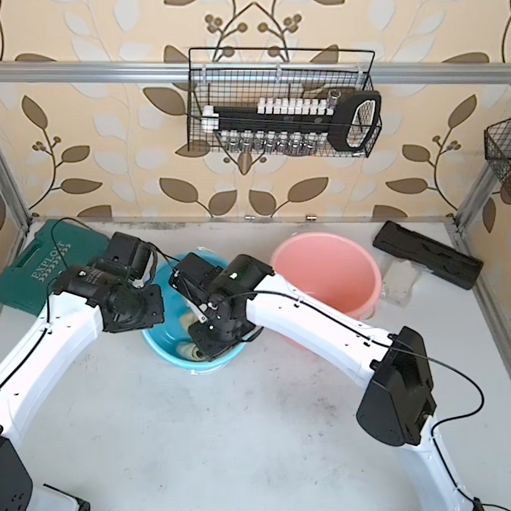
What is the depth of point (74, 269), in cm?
58.4
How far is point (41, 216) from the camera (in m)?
1.274
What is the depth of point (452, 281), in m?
1.084
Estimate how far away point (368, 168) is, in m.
1.137
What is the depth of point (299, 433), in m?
0.872
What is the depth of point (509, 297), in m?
1.092
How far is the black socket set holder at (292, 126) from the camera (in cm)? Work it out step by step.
Edge pixels: (292, 98), (292, 154)
Physical span ≈ 10.7 cm
Span in the image = 154 - 98 = 56 px
Focal length ≈ 460 px
Depth = focal length · physical span / span in the image = 460 · 10.7 / 56 = 87.9 cm
